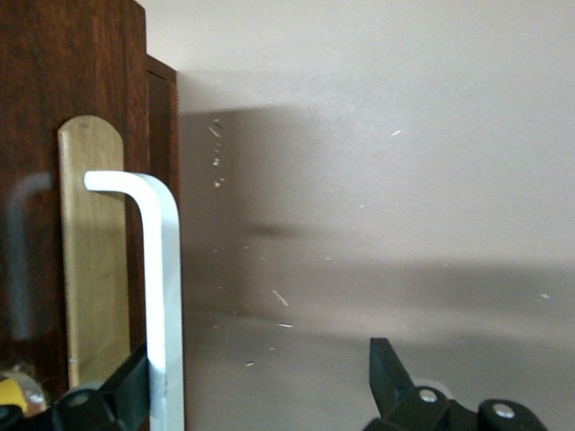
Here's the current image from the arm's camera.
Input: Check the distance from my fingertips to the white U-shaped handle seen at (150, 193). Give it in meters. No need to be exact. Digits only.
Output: 0.09
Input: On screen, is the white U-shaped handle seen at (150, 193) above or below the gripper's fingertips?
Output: above
